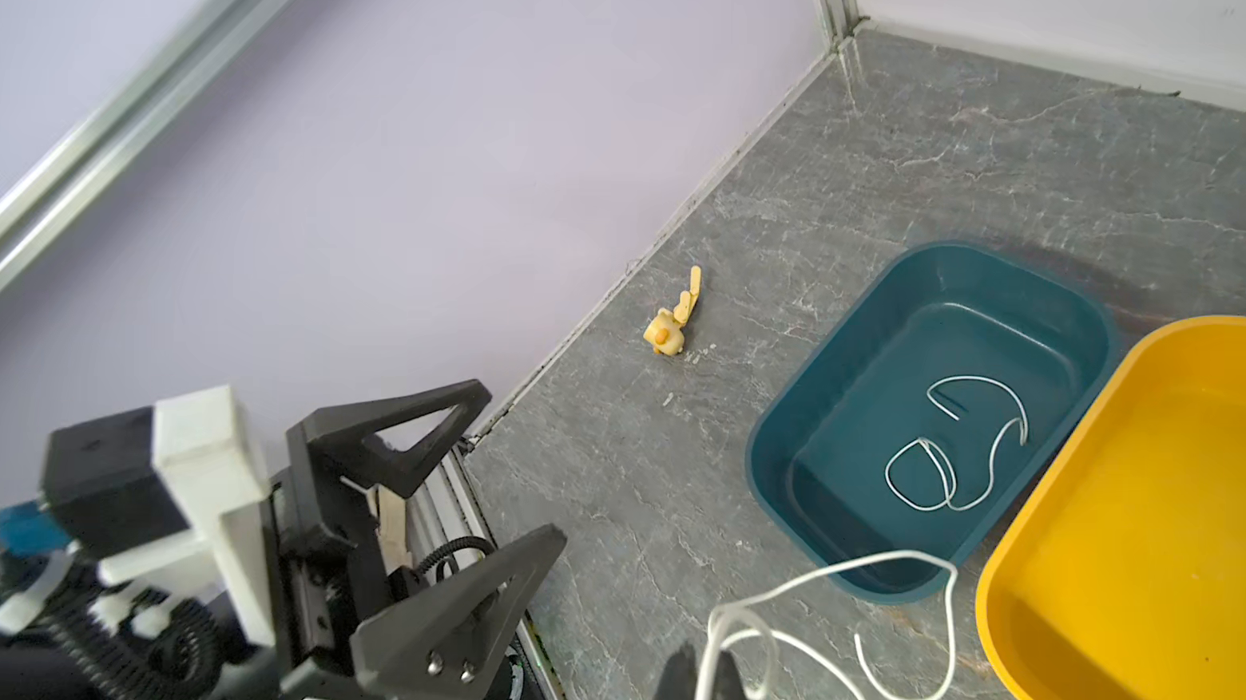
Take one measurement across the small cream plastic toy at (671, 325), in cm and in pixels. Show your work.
Physical size: about 8.6 cm
Edges: (655, 351), (701, 283)
Size in the image = sqrt((701 - 655)^2 + (351 - 283)^2) = 82 px
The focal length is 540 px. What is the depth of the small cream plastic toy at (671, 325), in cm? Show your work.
Distance from the camera = focal length * physical size / size in the image = 540 * 8.6 / 82 = 56.6 cm
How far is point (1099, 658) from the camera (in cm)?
31.9
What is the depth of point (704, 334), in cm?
56.8
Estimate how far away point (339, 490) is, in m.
0.256
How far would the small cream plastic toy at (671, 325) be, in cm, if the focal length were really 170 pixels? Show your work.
Distance from the camera = focal length * physical size / size in the image = 170 * 8.6 / 82 = 17.8 cm
